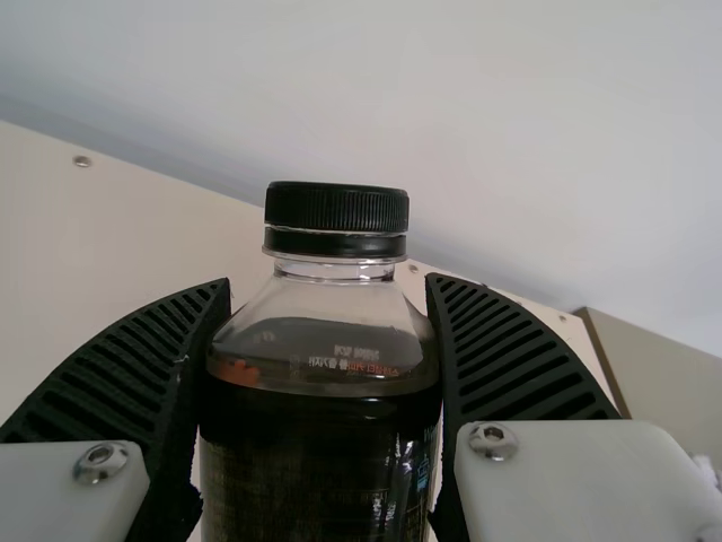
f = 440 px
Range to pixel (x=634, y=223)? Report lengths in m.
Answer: Looks like 0.620 metres.
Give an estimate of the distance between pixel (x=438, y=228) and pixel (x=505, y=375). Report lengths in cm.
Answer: Estimated: 58.4 centimetres.
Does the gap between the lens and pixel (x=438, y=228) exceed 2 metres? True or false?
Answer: false
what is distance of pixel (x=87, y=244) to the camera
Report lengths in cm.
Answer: I'd say 38.3 centimetres.
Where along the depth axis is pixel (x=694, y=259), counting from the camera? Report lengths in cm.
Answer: Roughly 67.8 centimetres.
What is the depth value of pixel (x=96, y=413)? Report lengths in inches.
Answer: 3.0 inches from the camera.
